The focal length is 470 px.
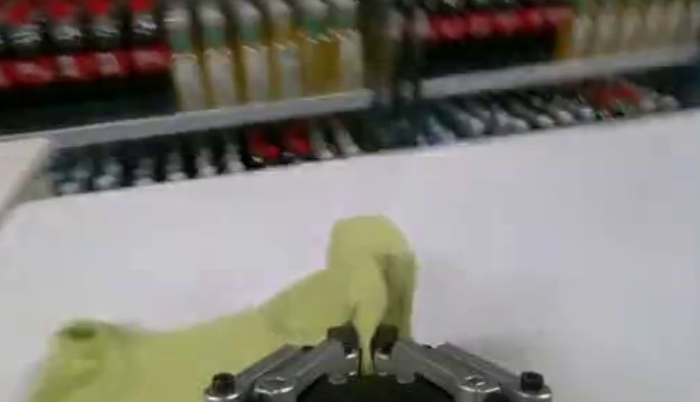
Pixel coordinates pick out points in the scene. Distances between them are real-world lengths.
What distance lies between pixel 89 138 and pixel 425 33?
78.0cm

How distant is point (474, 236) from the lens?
0.454 metres

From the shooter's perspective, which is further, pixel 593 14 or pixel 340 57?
pixel 593 14

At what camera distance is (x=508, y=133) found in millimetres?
1268

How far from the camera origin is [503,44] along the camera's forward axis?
118.3 cm

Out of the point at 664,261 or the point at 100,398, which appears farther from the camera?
the point at 664,261

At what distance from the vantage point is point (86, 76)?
91.7cm

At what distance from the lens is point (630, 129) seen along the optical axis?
678 mm

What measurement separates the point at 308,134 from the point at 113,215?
0.782 meters

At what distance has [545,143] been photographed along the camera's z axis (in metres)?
0.643

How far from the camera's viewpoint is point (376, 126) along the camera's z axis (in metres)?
1.118

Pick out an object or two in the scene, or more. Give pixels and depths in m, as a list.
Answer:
- T-shirt (151, 384): 0.302 m

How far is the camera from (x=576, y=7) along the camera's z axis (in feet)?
3.922

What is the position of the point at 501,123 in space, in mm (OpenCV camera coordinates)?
(403, -206, 1264)

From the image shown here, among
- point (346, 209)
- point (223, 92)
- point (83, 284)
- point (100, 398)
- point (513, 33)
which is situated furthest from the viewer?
point (513, 33)

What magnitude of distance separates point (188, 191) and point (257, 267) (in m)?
0.185

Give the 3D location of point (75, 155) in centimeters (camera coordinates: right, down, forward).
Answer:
(-68.5, -11.2, 113.6)

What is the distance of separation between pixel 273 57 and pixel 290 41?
0.162ft
